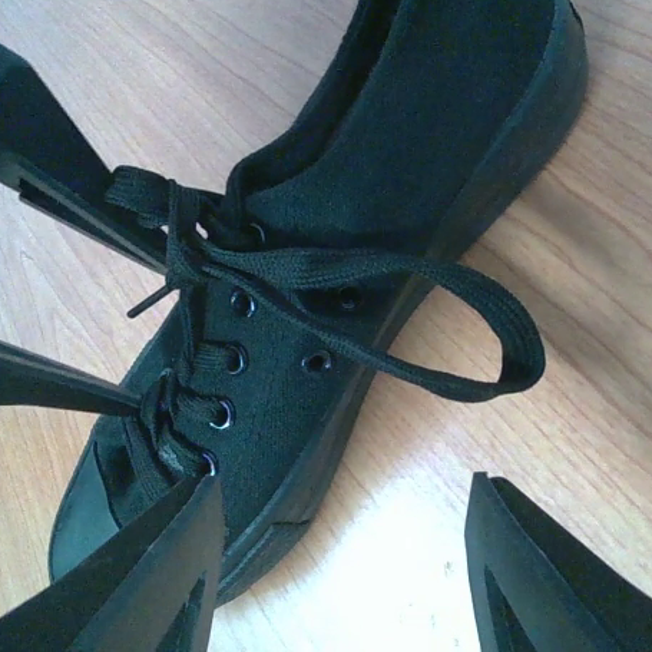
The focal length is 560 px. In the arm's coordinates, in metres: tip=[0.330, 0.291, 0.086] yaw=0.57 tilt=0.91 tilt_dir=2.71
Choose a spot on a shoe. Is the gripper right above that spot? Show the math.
Shoe: at (449, 93)
Where the gripper would land: (500, 492)
Gap right in the image ~ 0.011 m, after correcting for the viewing angle (in raw pixels, the point is left of the landing spot)
Gap up in the image ~ 0.095 m
Image right, in the arm's axes = (cos(yaw), sin(yaw)) = (cos(0.57), sin(0.57)) = (0.842, 0.540)
Image up, in the arm's axes = (-sin(yaw), cos(yaw)) = (-0.540, 0.842)
Move = gap right * image right + gap up * image up = 0.011 * (0.842, 0.540) + 0.095 * (-0.540, 0.842) = (-0.042, 0.086) m
New position = tip + move = (0.330, 0.291) + (-0.042, 0.086) = (0.288, 0.377) m
Length of the move = sqrt((-0.042)**2 + 0.086**2) = 0.096 m
Lined up (within 0.02 m)? 0.096 >= 0.02, so no
